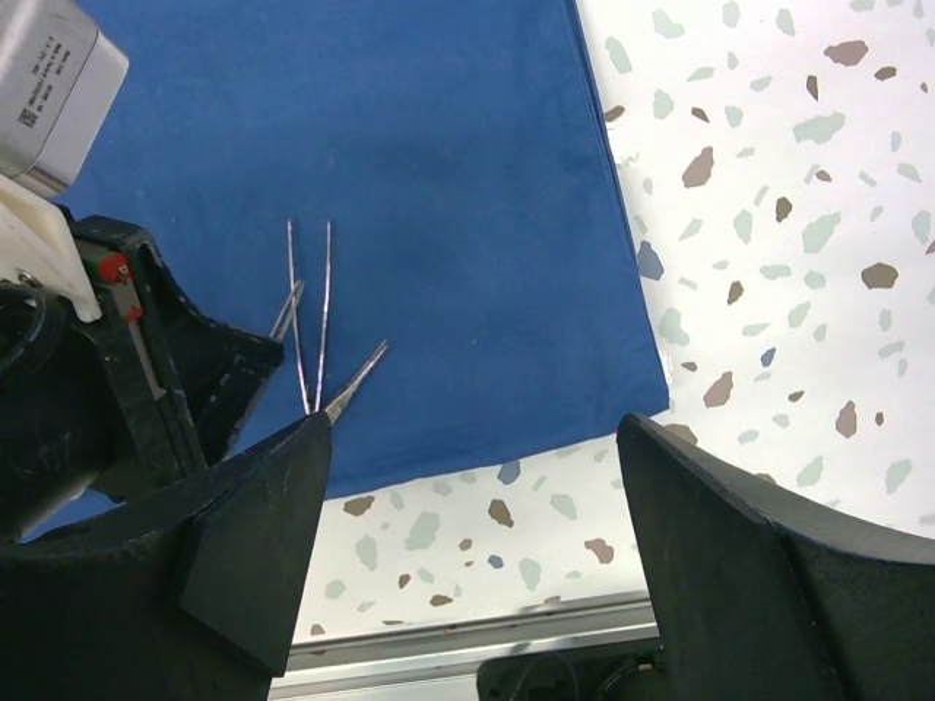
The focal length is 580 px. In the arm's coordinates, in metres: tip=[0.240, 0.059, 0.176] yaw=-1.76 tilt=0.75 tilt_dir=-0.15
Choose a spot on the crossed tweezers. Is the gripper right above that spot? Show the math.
Crossed tweezers: pixel (287, 320)
Where the gripper would land: (487, 354)
Error right in the picture ≈ -0.107 m
Error up in the picture ≈ 0.017 m
Picture right, in the arm's axes = (cos(yaw), sin(yaw)) = (cos(-1.76), sin(-1.76)) = (-0.188, -0.982)
Picture up, in the arm's axes = (-sin(yaw), cos(yaw)) = (0.982, -0.188)
Move = error right × picture right + error up × picture up = -0.107 × (-0.188, -0.982) + 0.017 × (0.982, -0.188) = (0.037, 0.102) m
Goal = tip + move = (0.240, 0.059) + (0.037, 0.102) = (0.277, 0.161) m
Distance to move = √(0.037² + 0.102²) = 0.109 m
Lined up (within 0.02 m)? 0.109 ≥ 0.02, so no
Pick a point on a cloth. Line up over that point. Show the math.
Cloth: pixel (427, 124)
Where the gripper would land: (487, 354)
Error right in the picture ≈ -0.031 m
Error up in the picture ≈ 0.116 m
Picture right, in the arm's axes = (cos(yaw), sin(yaw)) = (cos(-1.76), sin(-1.76)) = (-0.188, -0.982)
Picture up, in the arm's axes = (-sin(yaw), cos(yaw)) = (0.982, -0.188)
Move = error right × picture right + error up × picture up = -0.031 × (-0.188, -0.982) + 0.116 × (0.982, -0.188) = (0.120, 0.009) m
Goal = tip + move = (0.240, 0.059) + (0.120, 0.009) = (0.360, 0.068) m
Distance to move = √(0.120² + 0.009²) = 0.120 m
Already lined up (within 0.02 m)? 0.120 ≥ 0.02, so no
